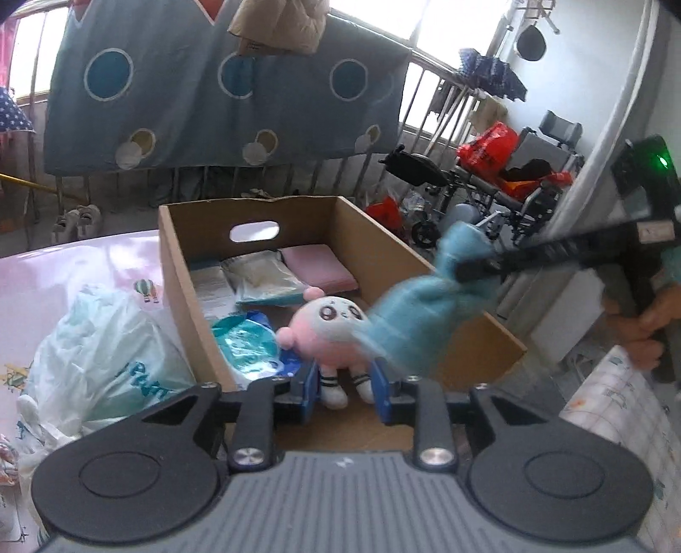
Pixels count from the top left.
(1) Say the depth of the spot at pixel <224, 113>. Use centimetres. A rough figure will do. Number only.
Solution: 110
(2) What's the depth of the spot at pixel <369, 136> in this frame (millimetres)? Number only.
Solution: 1524
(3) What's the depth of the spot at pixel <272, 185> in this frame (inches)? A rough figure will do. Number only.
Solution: 59
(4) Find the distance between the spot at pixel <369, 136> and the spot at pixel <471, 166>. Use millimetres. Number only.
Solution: 552
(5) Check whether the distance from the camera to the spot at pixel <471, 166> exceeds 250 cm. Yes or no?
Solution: No.
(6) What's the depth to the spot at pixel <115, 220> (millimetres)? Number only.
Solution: 1079
